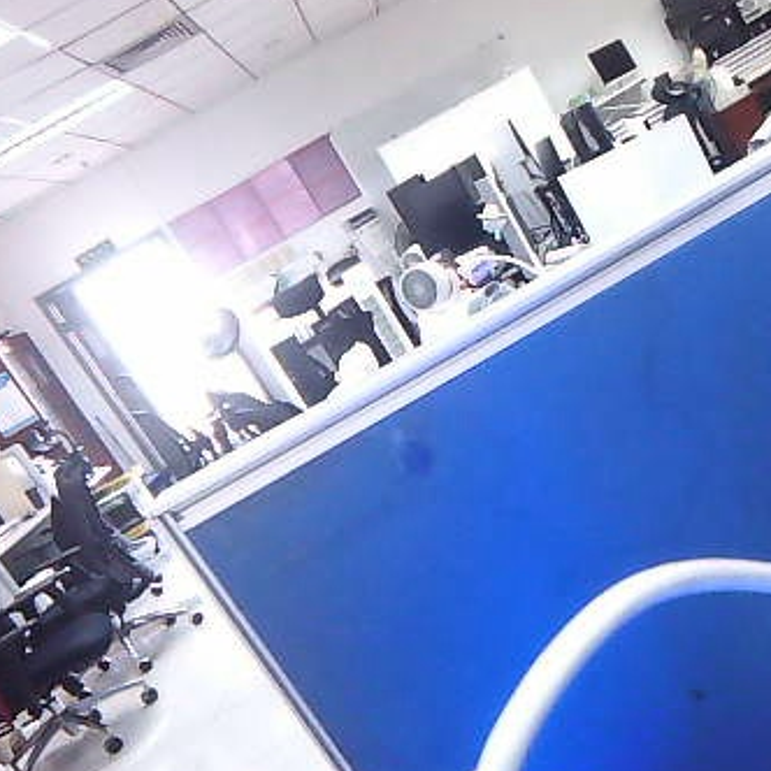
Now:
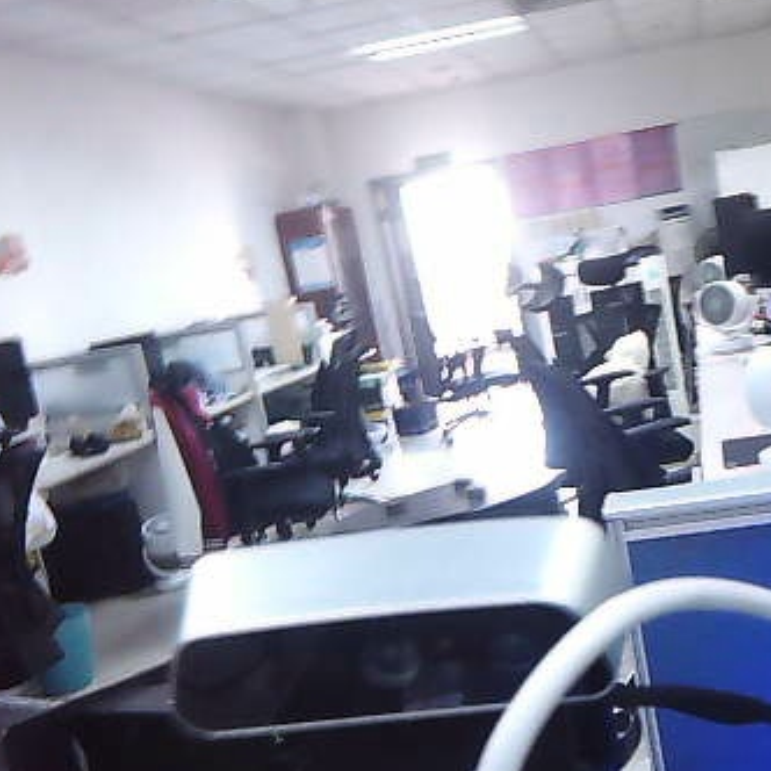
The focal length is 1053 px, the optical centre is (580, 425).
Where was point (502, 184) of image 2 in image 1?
[179, 251]
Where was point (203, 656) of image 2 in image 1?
moved
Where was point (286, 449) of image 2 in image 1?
[42, 602]
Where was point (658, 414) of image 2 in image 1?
hidden
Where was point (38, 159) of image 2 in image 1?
out of view
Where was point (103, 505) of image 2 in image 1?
out of view
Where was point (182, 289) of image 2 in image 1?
out of view
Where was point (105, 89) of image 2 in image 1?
out of view
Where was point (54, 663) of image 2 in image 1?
out of view
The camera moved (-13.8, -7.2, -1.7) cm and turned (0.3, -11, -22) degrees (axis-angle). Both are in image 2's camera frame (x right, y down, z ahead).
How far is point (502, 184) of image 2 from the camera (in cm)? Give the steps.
In image 1: (179, 251)
Lens distortion: small
Corrected for the turn = (179, 251) rotated by (-0.3, 11, 22) degrees = (480, 170)
Disparity in x = 480 - 502 = -22 px
Pixels from centre = 480 - 580 = -100 px
Depth = (focal length * move right - pixels from centre * move ahead) / disparity = (1053 * (-13.8) - (-100) * (-1.7)) / (-22) = (-14531.4 - 170) / (-22) = -14701.4 / (-22) = 668.2 cm
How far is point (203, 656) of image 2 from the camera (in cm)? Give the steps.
In image 1: it moved, so can't triangulate
Estimated depth ~ 17.0 cm
